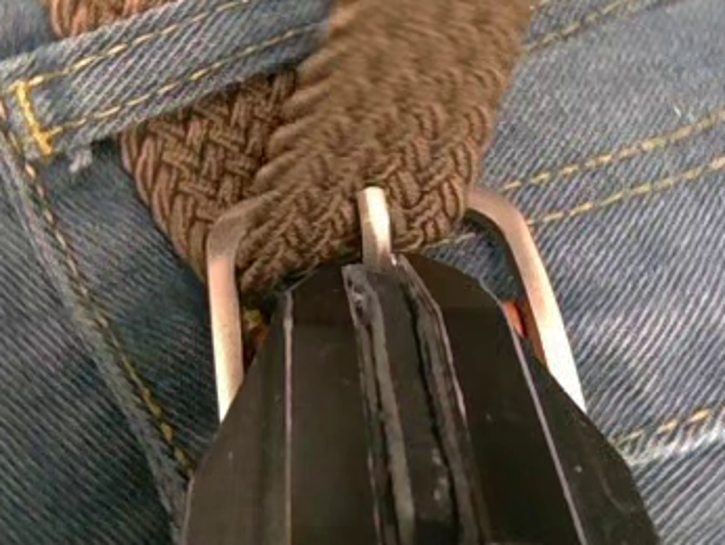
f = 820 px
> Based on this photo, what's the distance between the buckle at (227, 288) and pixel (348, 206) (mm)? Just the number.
16
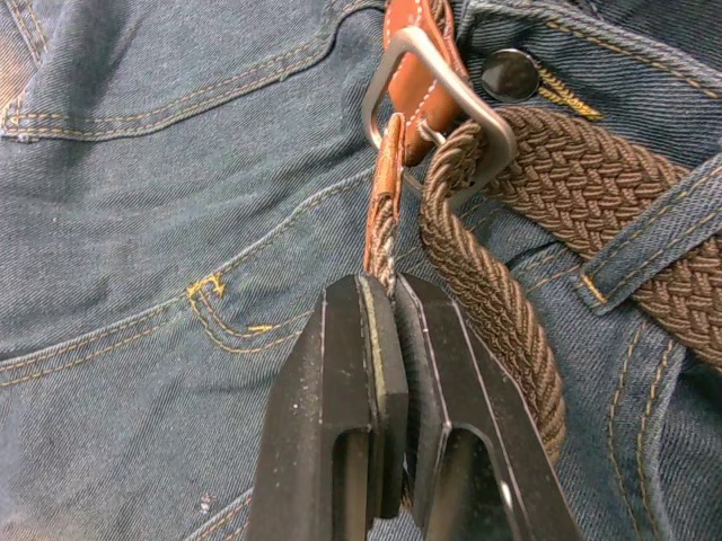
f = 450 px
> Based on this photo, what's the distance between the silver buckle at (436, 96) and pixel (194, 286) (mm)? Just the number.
87
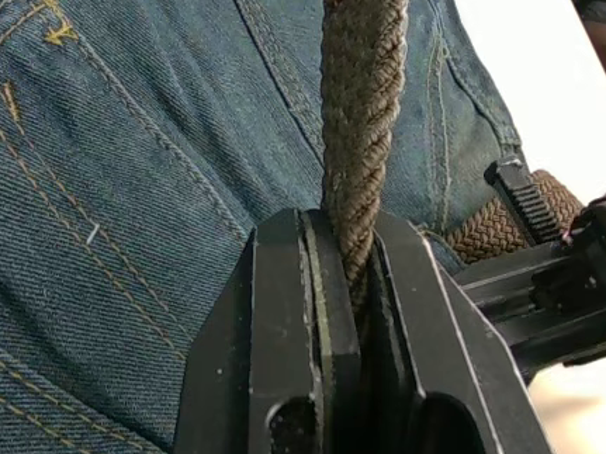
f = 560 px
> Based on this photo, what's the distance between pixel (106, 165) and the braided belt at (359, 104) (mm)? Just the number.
90
